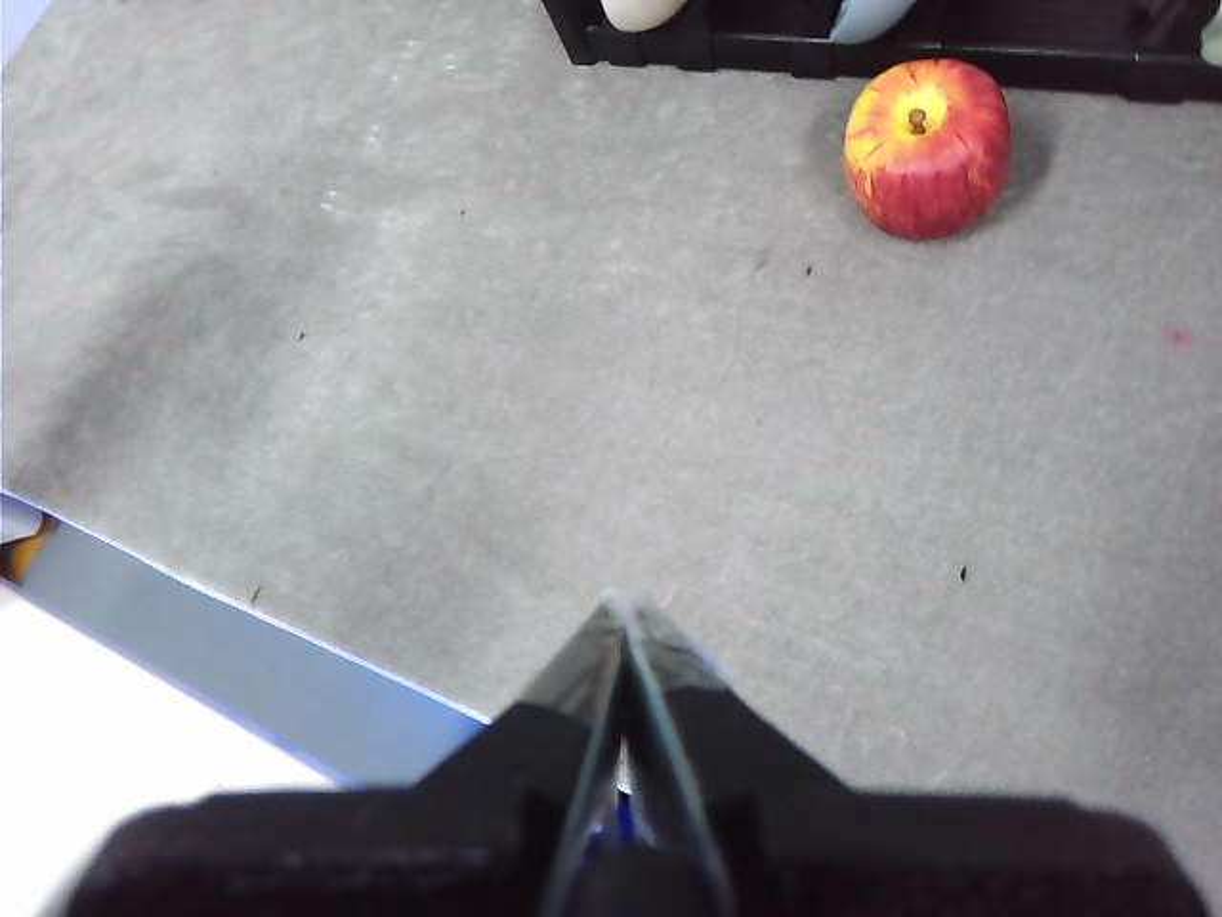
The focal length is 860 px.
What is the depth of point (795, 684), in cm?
35.2
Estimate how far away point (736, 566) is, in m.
0.379
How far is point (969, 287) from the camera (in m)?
0.394
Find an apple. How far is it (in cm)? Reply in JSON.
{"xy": [927, 134], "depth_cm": 36.0}
